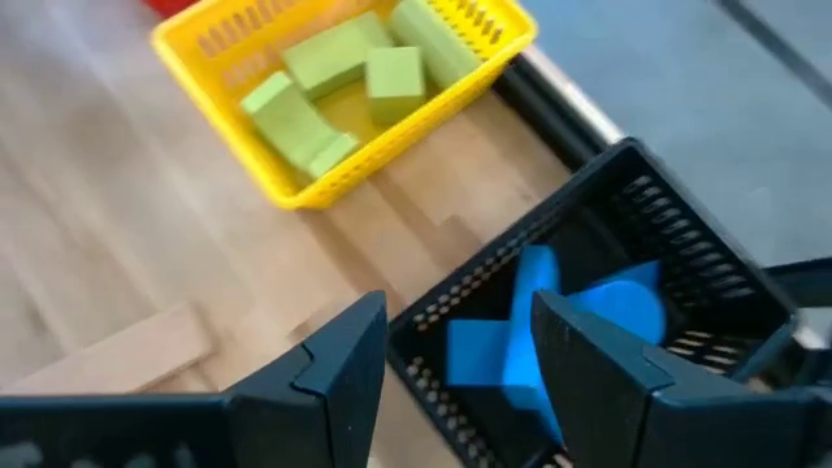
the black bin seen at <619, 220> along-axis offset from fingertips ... 4.9 in
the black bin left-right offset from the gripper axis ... right by 3.8 in
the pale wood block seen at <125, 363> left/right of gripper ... left
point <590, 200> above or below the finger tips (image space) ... above
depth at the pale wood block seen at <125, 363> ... 8.1 in
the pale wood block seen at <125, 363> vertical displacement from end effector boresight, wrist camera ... down by 3.0 in
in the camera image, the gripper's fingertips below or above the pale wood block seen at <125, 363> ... above
